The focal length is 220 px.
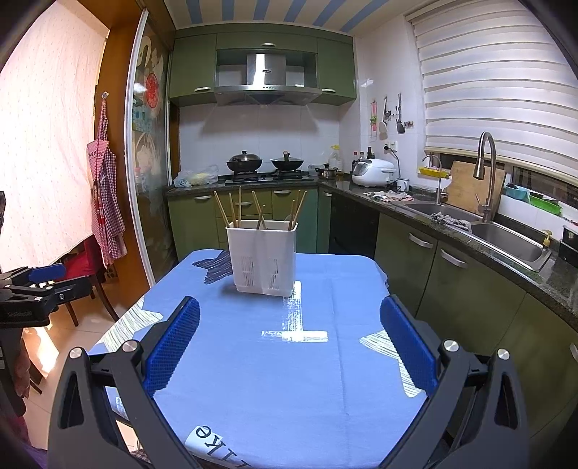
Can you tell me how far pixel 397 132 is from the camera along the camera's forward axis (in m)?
1.494

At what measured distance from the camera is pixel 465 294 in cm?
54.9

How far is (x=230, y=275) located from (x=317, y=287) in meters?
0.232

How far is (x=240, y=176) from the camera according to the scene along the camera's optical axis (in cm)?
190.5

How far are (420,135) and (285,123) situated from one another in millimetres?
1381

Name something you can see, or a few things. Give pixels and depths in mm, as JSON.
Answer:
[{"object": "blue cloth", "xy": [289, 379], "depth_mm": 284}]

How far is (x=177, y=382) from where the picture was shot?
0.258 m

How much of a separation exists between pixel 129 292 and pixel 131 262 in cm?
27.6

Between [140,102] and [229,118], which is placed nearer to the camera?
[140,102]

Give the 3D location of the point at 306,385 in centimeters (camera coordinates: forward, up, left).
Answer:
(27.3, -21.5, -2.8)

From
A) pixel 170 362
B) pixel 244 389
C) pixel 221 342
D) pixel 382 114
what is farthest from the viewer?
pixel 382 114

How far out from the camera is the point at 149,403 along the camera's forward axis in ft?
0.131

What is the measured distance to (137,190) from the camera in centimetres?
113.5

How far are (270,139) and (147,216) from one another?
57.89 inches

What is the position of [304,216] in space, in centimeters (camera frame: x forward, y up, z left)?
(194.5, 19.4, -14.9)

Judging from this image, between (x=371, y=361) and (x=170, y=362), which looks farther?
(x=371, y=361)

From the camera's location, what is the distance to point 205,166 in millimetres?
2094

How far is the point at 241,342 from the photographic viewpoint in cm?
35.8
